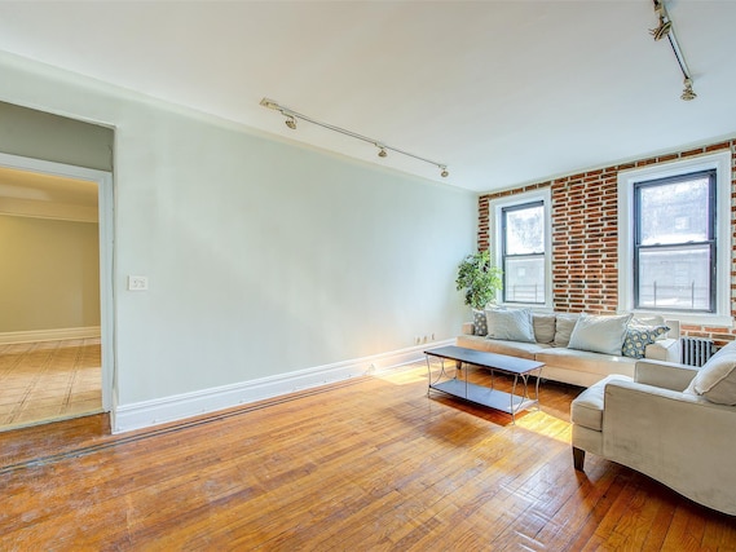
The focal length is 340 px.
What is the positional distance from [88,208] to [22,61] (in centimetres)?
522

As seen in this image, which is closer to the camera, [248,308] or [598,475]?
[598,475]

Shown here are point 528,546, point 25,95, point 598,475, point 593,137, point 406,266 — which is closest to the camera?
point 528,546

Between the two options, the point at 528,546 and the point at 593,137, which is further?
the point at 593,137

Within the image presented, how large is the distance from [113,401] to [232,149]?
242 cm

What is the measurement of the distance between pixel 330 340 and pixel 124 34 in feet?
9.85

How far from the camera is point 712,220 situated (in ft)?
11.3

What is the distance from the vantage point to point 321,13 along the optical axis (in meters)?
1.85

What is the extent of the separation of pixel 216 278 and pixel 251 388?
1.10 meters

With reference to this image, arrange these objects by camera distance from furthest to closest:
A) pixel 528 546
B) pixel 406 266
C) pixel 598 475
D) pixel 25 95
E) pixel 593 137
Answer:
pixel 406 266 → pixel 593 137 → pixel 25 95 → pixel 598 475 → pixel 528 546

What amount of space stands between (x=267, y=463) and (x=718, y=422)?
2.51m

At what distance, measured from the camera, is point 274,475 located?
2.15 meters

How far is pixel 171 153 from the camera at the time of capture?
9.61 feet

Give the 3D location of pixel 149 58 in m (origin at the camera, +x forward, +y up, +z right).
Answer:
(2.31, 1.42, -1.42)

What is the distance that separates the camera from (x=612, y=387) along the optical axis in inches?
76.3

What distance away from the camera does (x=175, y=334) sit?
2951 mm

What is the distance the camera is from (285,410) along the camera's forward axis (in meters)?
3.14

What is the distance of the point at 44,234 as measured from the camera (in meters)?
6.59

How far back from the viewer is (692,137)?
130 inches

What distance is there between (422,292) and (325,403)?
2220 mm

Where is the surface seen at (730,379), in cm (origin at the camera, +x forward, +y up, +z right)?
(157, -50, 174)

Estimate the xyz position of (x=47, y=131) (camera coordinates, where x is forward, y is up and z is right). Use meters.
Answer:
(2.87, 1.16, -2.56)

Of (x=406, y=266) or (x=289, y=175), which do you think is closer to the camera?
(x=289, y=175)
